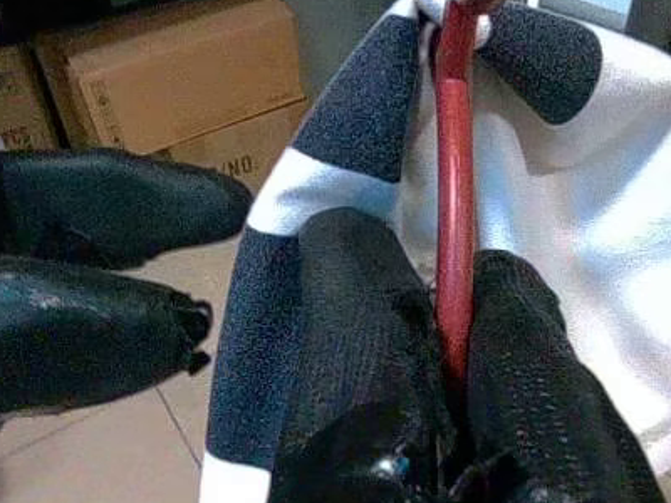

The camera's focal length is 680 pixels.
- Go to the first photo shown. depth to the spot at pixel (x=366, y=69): 11 centimetres
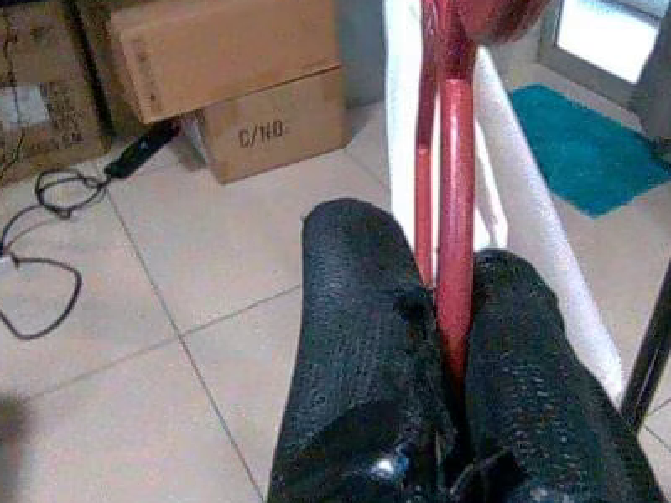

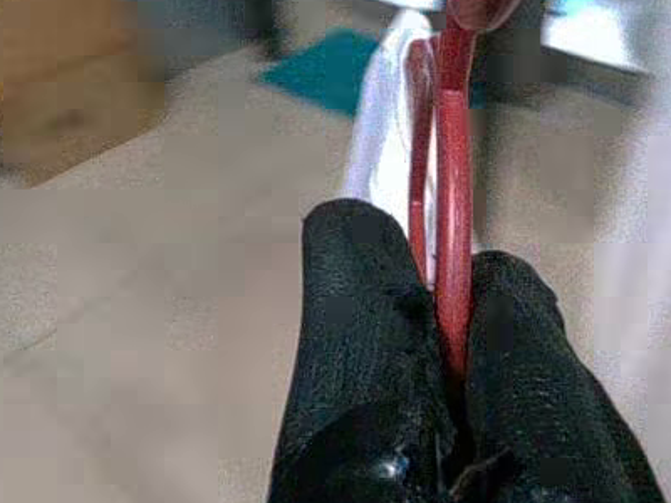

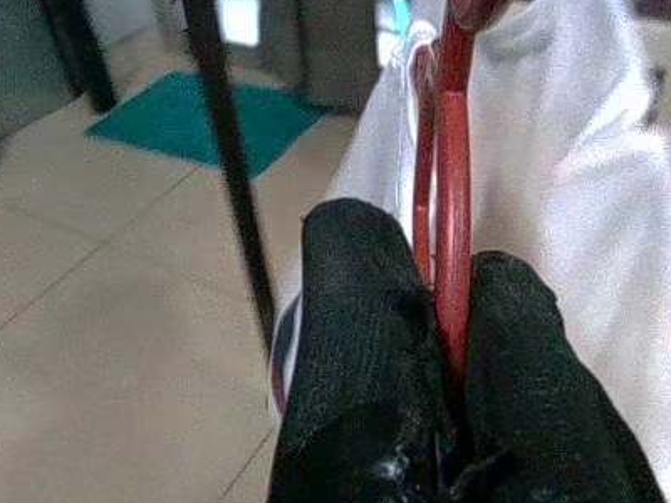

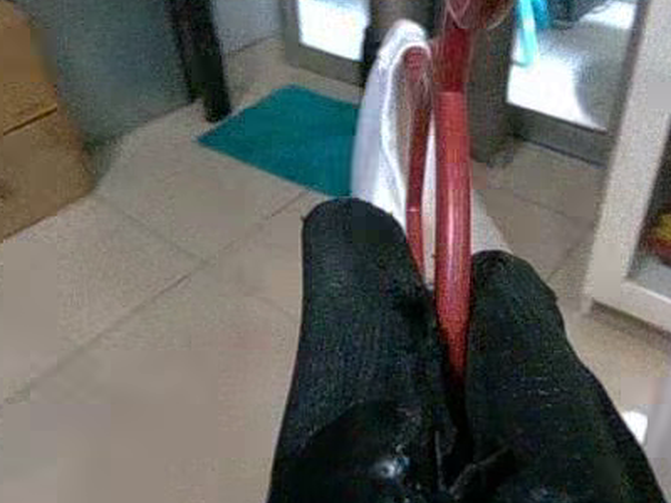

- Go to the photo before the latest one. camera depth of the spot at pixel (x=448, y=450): 6 centimetres
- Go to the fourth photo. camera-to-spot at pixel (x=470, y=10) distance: 7 centimetres
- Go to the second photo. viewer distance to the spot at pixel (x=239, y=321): 117 centimetres
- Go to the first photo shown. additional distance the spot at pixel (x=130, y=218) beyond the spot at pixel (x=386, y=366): 12 centimetres
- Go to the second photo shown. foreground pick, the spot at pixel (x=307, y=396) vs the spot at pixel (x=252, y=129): the spot at pixel (x=307, y=396)
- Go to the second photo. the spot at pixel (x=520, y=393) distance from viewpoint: 6 centimetres
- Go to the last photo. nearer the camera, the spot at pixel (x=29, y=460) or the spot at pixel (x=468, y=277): the spot at pixel (x=468, y=277)
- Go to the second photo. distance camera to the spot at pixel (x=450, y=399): 7 centimetres
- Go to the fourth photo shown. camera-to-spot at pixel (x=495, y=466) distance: 6 centimetres
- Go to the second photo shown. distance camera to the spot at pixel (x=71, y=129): 152 centimetres
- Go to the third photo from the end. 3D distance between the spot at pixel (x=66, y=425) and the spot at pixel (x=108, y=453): 9 centimetres
